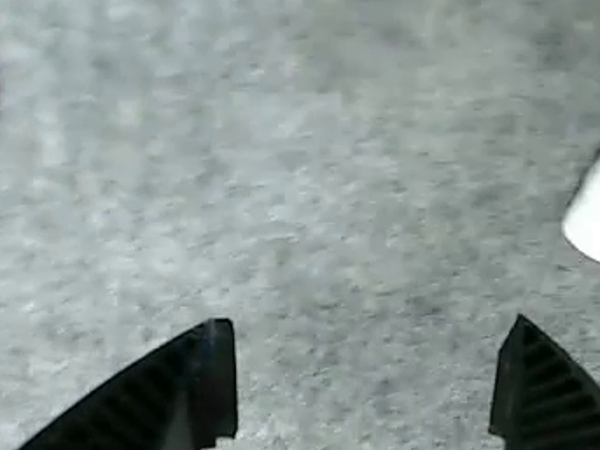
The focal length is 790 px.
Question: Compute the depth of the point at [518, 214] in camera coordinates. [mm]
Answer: 186 millimetres.

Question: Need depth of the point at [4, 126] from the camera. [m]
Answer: It's about 0.163 metres away.

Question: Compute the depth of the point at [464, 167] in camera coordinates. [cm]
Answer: 17.7 centimetres.

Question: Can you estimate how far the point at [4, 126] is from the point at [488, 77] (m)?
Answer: Close to 0.100 metres.

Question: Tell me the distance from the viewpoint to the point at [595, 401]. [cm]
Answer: The depth is 11.0 centimetres.

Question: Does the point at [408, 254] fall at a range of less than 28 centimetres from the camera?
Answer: yep

